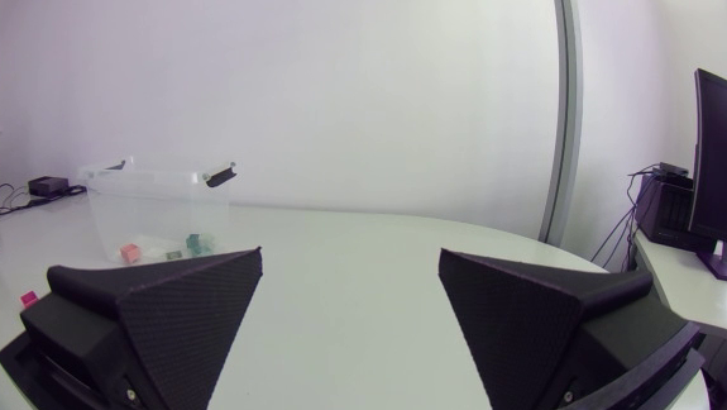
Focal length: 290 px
Is the camera more than 20 in away from the spot at pixel <162, 104>? (yes/no)
=> yes
farther from camera: the spot at pixel <307, 352> or the spot at pixel <182, 296>?
=> spot at pixel <307, 352>
what depth is the spot at pixel <182, 57> at
Use inches. Just the number.
=> 25.8
